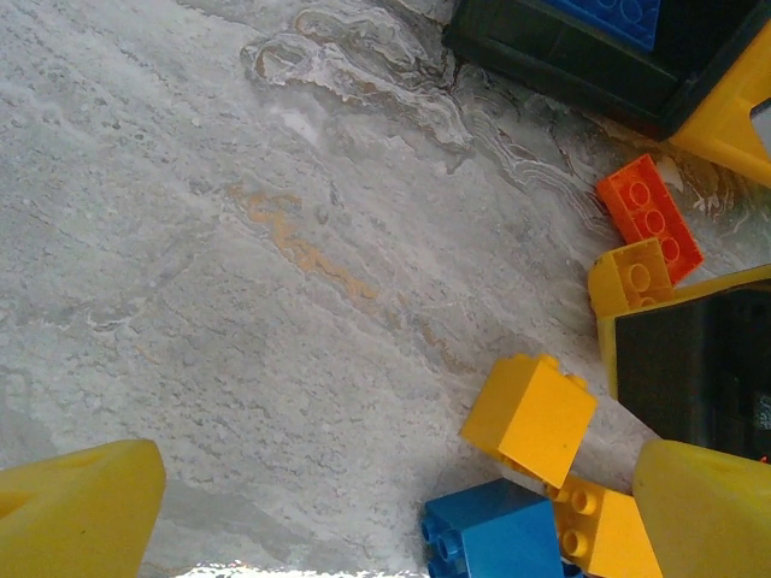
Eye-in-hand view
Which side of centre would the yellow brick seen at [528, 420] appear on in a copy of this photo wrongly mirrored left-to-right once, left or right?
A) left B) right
A) left
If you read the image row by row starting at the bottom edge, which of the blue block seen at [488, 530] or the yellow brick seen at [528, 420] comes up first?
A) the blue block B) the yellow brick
A) the blue block
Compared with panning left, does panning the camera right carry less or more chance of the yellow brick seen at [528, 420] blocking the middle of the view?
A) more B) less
A) more
